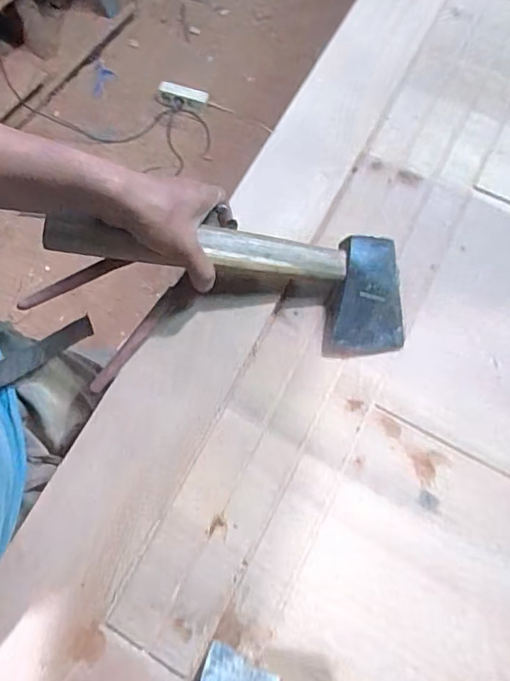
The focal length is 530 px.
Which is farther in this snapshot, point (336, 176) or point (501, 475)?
point (336, 176)

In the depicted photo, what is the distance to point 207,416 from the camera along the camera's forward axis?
0.509 metres

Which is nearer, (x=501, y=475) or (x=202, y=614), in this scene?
(x=202, y=614)

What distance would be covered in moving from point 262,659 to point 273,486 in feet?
0.439

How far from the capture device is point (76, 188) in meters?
0.396

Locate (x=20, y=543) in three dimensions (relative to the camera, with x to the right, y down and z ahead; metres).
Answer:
(-0.201, 0.172, 0.448)

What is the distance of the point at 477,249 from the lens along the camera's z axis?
0.585 meters

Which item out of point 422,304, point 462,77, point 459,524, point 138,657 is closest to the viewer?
point 138,657

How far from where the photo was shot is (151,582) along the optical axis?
0.463 metres

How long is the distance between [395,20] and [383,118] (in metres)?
0.162

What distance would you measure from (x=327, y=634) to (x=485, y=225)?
43.5 centimetres

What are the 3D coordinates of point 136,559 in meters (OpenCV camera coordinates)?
(-0.105, 0.187, 0.466)

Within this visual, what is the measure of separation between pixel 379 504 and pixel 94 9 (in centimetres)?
175.8

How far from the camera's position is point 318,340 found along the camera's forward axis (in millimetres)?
539

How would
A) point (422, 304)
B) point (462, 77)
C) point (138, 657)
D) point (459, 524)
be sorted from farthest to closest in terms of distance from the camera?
point (462, 77) → point (422, 304) → point (459, 524) → point (138, 657)

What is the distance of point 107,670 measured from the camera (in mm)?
440

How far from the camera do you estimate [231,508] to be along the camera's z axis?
48.7 centimetres

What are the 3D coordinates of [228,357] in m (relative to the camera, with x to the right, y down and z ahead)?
(-0.028, 0.015, 0.527)

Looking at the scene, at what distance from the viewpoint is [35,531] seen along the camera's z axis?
0.455m

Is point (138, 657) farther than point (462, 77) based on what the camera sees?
No

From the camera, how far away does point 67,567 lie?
0.453 meters

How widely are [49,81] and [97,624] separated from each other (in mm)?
1666

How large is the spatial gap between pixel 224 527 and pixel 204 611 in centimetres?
6.7
